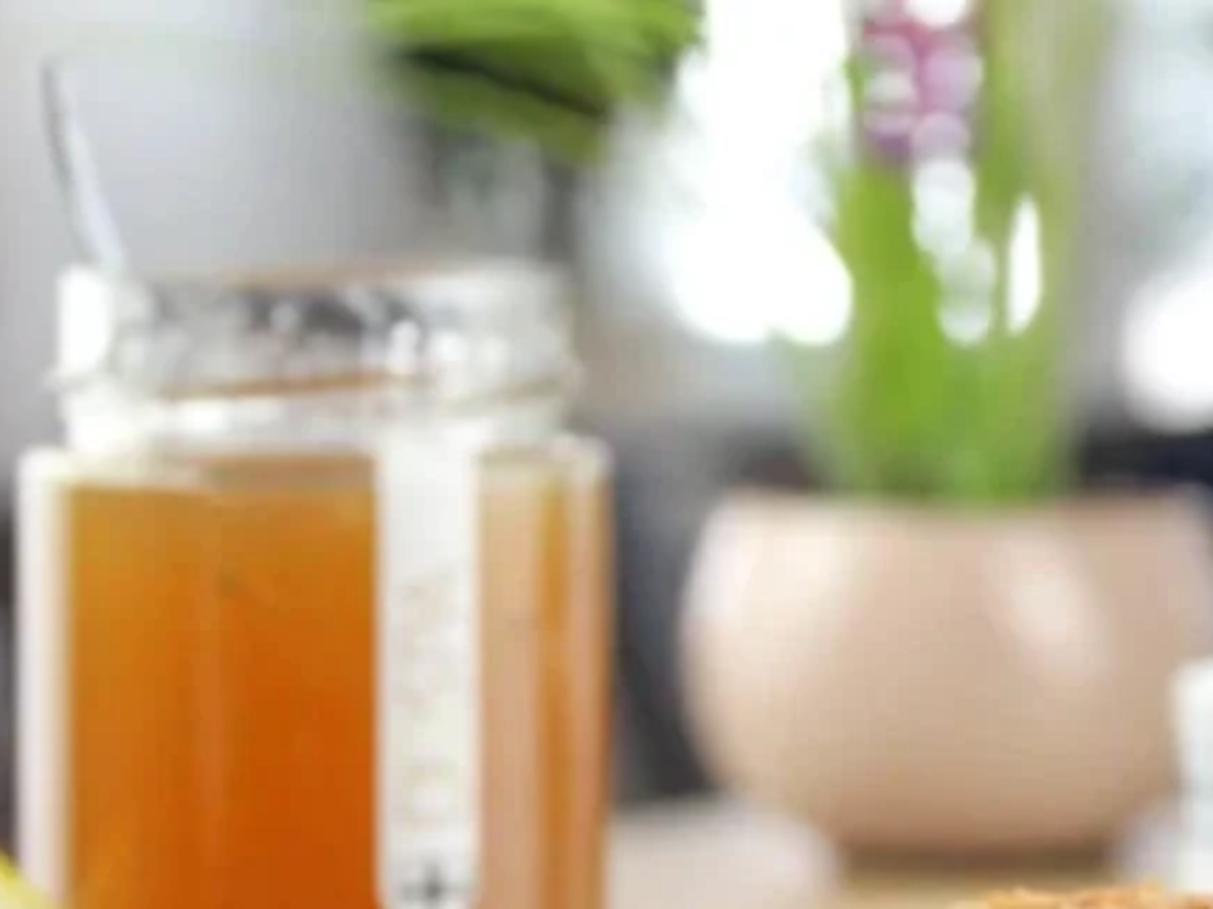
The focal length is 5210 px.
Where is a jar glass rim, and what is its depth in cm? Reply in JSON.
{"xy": [316, 330], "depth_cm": 65.0}
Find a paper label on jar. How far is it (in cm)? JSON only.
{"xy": [426, 693], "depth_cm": 64.9}
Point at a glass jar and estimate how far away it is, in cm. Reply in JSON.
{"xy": [322, 764], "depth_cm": 64.6}
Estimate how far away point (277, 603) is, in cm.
64.7
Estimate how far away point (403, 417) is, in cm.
65.7
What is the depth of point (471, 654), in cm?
65.3
